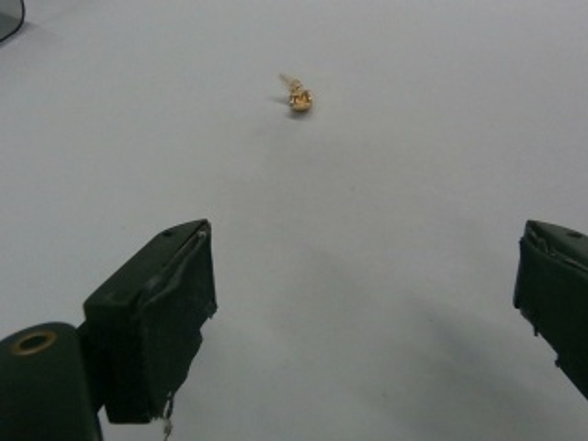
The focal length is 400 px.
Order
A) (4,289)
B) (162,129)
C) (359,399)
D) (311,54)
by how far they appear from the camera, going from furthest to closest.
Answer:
(311,54) → (162,129) → (4,289) → (359,399)

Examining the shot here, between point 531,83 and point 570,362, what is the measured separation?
0.148 metres

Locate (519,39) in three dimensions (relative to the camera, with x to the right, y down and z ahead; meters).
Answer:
(0.114, -0.092, 0.192)

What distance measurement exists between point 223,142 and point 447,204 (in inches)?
3.65

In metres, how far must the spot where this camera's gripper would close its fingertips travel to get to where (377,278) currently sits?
0.025

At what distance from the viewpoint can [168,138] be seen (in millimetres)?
171

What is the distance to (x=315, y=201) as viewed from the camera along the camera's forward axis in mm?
149

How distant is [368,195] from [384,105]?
4.9 cm

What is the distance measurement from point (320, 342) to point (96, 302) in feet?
0.240

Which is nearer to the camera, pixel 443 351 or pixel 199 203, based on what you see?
pixel 443 351

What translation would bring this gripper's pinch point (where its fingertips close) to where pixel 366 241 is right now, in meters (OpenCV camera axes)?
(0.006, 0.001, 0.027)

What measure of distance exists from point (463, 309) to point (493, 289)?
0.013 m

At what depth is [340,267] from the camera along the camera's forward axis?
0.134 meters

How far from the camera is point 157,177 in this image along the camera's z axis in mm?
160

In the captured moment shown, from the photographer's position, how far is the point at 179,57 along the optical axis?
0.200 m

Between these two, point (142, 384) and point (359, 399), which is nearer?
point (142, 384)

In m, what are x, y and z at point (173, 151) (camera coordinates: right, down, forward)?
(-0.048, -0.028, 0.167)

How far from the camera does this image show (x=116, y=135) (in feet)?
0.570

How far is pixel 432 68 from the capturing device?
184 millimetres

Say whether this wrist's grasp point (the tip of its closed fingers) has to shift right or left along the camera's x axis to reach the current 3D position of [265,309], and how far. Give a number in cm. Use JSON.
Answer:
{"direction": "left", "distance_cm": 2.8}

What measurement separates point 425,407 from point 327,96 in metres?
0.130

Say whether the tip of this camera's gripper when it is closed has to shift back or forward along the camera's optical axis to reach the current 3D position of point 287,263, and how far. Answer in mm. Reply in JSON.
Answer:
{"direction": "forward", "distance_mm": 25}

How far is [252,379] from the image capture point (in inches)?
4.63

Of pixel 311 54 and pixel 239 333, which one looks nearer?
pixel 239 333

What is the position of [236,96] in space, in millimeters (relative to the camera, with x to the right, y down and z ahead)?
(-25, -56, 182)

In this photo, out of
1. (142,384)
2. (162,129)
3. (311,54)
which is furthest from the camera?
(311,54)

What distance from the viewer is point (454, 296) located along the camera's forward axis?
0.410 ft
